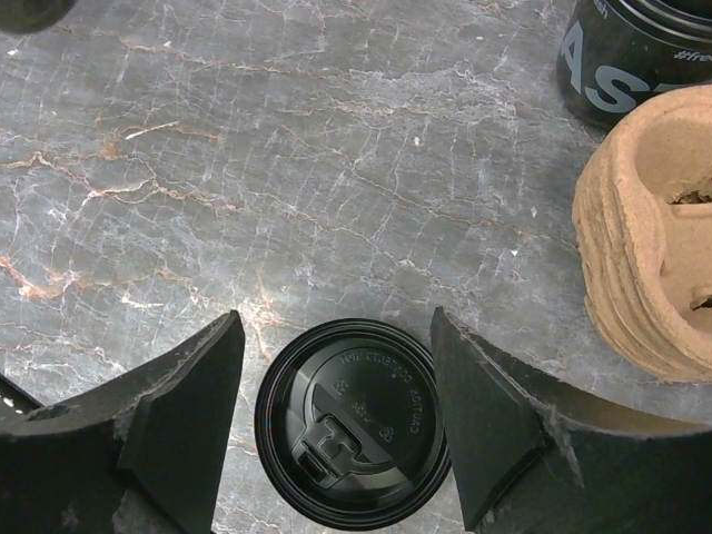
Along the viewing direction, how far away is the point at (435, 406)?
About 22.7cm.
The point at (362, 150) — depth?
About 26.8cm.
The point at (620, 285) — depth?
About 17.5cm.
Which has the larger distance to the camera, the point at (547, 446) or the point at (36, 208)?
The point at (36, 208).
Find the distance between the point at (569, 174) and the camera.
About 25.6cm.
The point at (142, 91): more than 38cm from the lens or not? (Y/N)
N.
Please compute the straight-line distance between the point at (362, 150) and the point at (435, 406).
About 14.1cm.
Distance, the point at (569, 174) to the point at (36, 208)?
About 30.1cm.
